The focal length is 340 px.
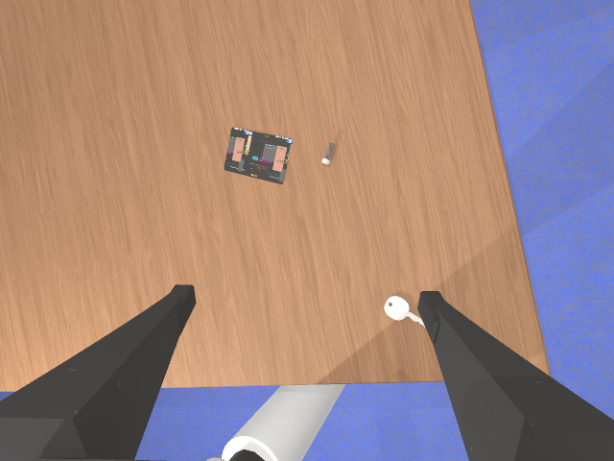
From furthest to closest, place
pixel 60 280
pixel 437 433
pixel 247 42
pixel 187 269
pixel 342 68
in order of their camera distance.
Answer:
pixel 437 433 > pixel 60 280 > pixel 187 269 > pixel 247 42 > pixel 342 68

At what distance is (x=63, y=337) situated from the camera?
577 millimetres

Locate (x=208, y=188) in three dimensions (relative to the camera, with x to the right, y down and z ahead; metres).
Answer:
(-0.128, -0.054, 0.446)

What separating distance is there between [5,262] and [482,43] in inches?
49.59

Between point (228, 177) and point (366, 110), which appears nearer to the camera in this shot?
point (366, 110)

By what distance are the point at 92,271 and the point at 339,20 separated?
0.502m

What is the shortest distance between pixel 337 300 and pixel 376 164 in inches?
6.13

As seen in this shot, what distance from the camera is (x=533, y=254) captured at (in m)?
0.964

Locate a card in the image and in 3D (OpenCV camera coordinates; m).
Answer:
[258,155], at (-0.059, -0.091, 0.415)

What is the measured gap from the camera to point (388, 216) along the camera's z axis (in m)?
0.362

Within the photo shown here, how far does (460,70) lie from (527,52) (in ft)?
2.745

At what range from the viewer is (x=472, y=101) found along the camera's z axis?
0.325m

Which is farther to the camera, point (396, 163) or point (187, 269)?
point (187, 269)

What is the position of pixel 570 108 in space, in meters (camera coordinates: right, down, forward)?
(0.701, -0.326, 0.913)

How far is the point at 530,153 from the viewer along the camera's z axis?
3.128 feet

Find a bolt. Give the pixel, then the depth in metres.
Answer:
(328,154), 0.375 metres

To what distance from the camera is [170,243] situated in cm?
47.6

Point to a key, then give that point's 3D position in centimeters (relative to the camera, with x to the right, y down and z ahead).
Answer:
(400, 309), at (9.8, 8.3, 35.9)

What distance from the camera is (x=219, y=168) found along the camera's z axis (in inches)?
17.25

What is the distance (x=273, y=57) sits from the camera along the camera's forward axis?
40.0 centimetres
